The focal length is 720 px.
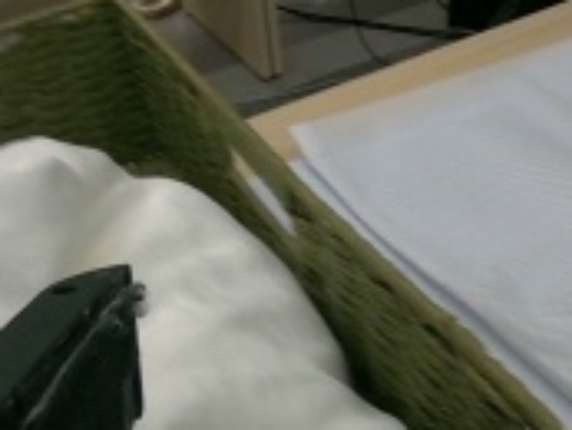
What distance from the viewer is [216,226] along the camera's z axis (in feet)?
1.032

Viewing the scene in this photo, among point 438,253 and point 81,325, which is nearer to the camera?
point 81,325

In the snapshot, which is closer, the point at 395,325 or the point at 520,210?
the point at 395,325

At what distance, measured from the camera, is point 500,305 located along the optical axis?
1.249 ft

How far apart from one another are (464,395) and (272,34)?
1.900 metres

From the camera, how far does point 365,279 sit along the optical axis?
0.855 ft

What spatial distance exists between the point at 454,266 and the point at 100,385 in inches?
13.31

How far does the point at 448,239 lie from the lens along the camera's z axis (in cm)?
42.4

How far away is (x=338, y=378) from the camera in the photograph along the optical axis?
260mm

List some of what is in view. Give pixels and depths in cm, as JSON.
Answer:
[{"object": "basket", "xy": [461, 408], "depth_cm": 22.7}]

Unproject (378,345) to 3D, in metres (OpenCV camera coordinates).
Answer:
(0.036, 0.050, 0.270)

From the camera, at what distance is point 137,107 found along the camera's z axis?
0.509 metres

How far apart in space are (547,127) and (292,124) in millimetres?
186

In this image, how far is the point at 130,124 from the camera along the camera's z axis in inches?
20.17

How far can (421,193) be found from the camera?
0.460 metres

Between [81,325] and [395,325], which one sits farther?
[395,325]

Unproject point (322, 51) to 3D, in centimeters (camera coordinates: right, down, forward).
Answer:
(11.4, -49.3, 220.6)
